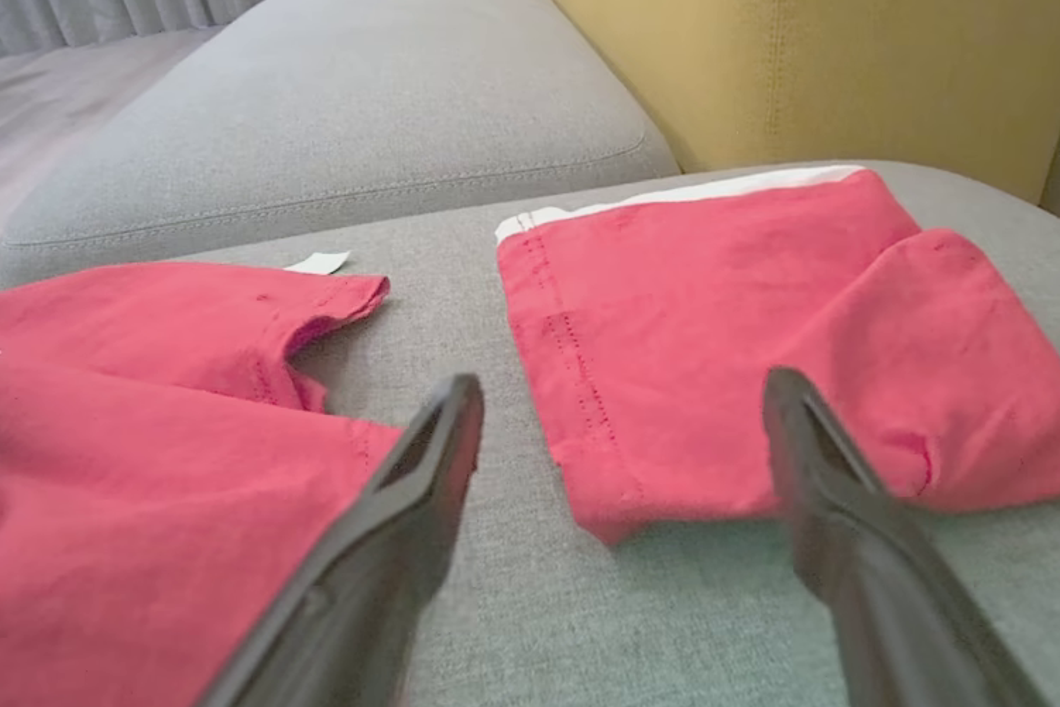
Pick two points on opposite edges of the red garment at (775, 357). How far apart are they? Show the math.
True span ≈ 15.4 cm
Opposite edges: (534, 399), (1028, 315)
Apparent span = sqrt((1028 - 534)^2 + (399 - 315)^2) = 501 px
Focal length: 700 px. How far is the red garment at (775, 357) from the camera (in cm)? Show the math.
Depth = focal length * true span / apparent span = 700 * 15.4 / 501 = 21.5 cm
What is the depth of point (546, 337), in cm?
21.4
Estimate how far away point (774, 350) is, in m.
0.19
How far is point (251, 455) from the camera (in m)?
0.19
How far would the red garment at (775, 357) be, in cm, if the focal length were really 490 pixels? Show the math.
Depth = focal length * true span / apparent span = 490 * 15.4 / 501 = 15.1 cm
